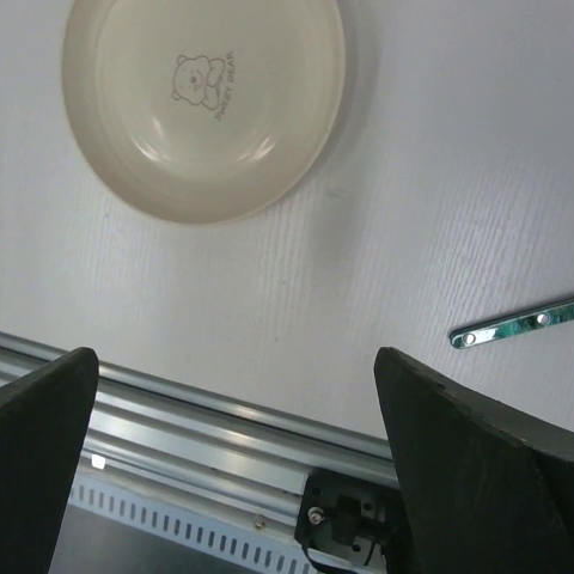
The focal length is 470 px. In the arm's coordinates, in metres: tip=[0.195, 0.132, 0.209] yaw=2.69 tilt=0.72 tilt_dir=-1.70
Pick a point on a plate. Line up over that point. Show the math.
Plate: at (202, 102)
Spot straight below the gripper: (310, 267)
Offset right in the picture ≈ -0.080 m
Offset up in the picture ≈ 0.115 m
Picture right, in the arm's axes = (cos(yaw), sin(yaw)) = (cos(2.69), sin(2.69)) = (-0.900, 0.436)
Picture up, in the arm's axes = (-sin(yaw), cos(yaw)) = (-0.436, -0.900)
Move = offset right × picture right + offset up × picture up = -0.080 × (-0.900, 0.436) + 0.115 × (-0.436, -0.900) = (0.022, -0.138) m
Goal = tip + move = (0.195, 0.132) + (0.022, -0.138) = (0.217, -0.006) m
Length of the move = √(0.022² + (-0.138)²) = 0.140 m
Lined up to begin with (within 0.02 m)? 0.140 ≥ 0.02, so no
